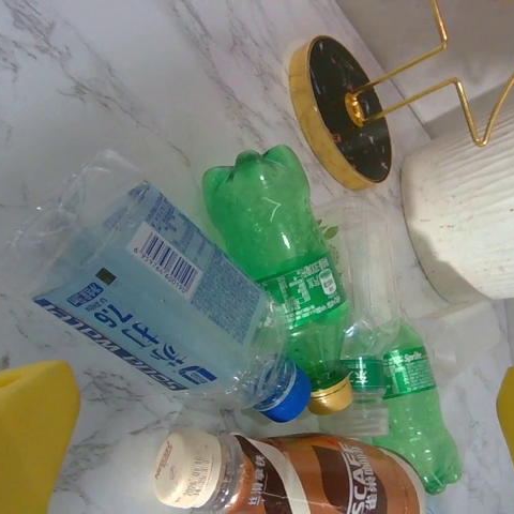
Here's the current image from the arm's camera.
Which side of the fingers is the blue-labelled bottle at 109,257 on, and how far over? Use a full sentence.
Compared with the fingertips, the blue-labelled bottle at 109,257 sits off to the side by 0.06 metres to the left.
Which side of the fingers is the green bottle at 257,198 on, and how far over? Use a full sentence.
Compared with the fingertips, the green bottle at 257,198 sits off to the side by 0.02 metres to the left.
Is the brown bottle at 317,473 leftward or rightward of the gripper? Use a full sentence.
From the hand's current position, the brown bottle at 317,473 is to the right.
Depth estimate for the blue-labelled bottle at 109,257, please. Use a full sentence.
The camera is separated from the blue-labelled bottle at 109,257 by 0.14 metres.
would 0.04 metres of forward travel leave the gripper short of the blue cap
Return a boolean.
True
Along the approach vector, what's the offset from the TCP to the brown bottle at 317,473? Use a full sentence.
In the gripper's forward direction, the gap from the tips to the brown bottle at 317,473 measures 0.06 metres.
